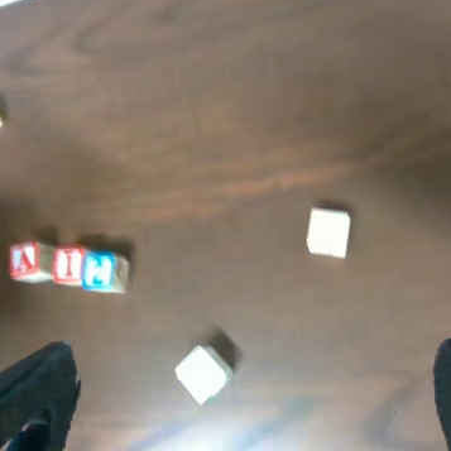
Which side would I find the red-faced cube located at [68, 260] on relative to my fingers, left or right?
left
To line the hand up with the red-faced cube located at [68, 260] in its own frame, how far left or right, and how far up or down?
16.7 cm to the left, 11.7 cm down
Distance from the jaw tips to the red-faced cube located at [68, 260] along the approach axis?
25.3 cm
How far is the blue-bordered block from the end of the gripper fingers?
29.9 cm
